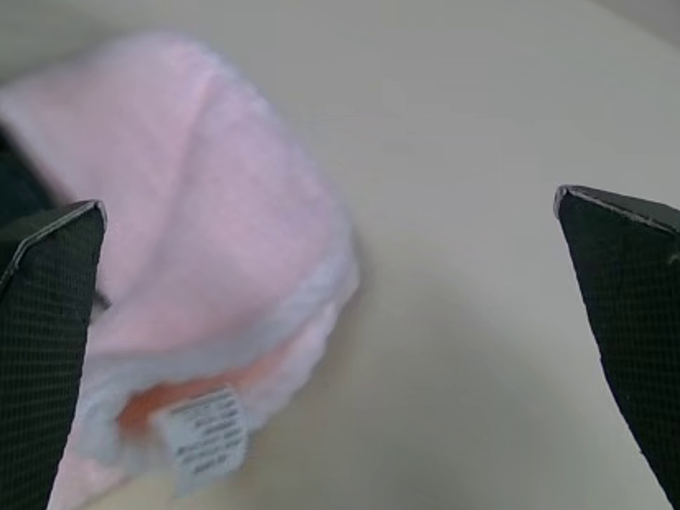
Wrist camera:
Give me the width of the white care label at (x=204, y=428), please. Report lengths in centimetres. Format: JSON
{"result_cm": 2.1}
How far would I have to move to get from the white care label at (x=204, y=428) to the pink towel at (x=228, y=277) in a straight line in centimetres? Format: JSON
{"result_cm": 4.9}
What is the depth value of the pink towel at (x=228, y=277) in centimetres? Format: JSON
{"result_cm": 20.5}
